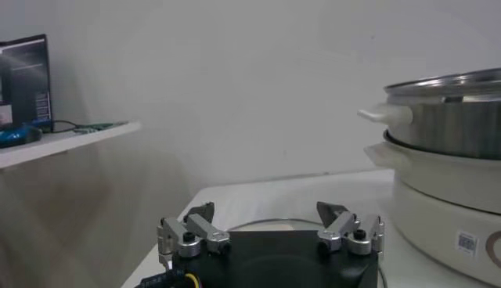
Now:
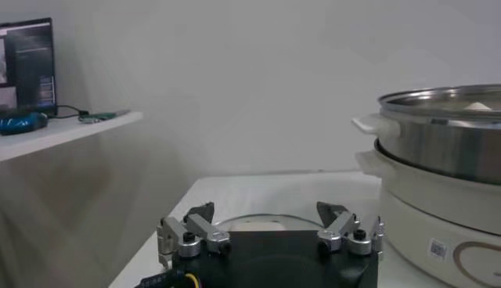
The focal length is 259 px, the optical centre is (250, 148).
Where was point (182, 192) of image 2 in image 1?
[184, 204]
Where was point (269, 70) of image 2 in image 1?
[267, 72]
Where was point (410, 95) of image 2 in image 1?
[418, 84]
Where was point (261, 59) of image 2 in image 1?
[258, 62]
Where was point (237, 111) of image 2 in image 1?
[237, 116]
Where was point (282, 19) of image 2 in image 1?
[278, 20]
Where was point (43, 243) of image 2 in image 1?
[42, 267]
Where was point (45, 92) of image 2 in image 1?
[40, 108]
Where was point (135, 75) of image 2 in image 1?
[132, 86]
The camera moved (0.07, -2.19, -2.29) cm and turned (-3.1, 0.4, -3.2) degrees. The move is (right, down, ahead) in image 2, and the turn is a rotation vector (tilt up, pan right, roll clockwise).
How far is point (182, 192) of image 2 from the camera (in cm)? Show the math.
Same point in image 1: (184, 204)
Lens distortion: small
With the camera's turn undone = (184, 204) rotated by (3.1, -0.4, 3.2) degrees = (180, 186)
Disparity in y = 186 - 192 = -6 px, too small to triangulate
Estimated depth: about 81.0 cm
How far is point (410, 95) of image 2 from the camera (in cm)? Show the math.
Same point in image 1: (418, 84)
Lens distortion: small
With the camera's turn undone = (418, 84) rotated by (3.1, -0.4, 3.2) degrees = (421, 79)
Disparity in y = 79 - 95 = -16 px
Pixels from centre = 79 - 148 = -69 px
Depth = (focal length * move down - pixels from centre * move ahead) / disparity = (259 * (-2.19) - (-69) * (-2.29)) / (-16) = (-567.21 - 158.01) / (-16) = -725.22 / (-16) = 45.3 cm
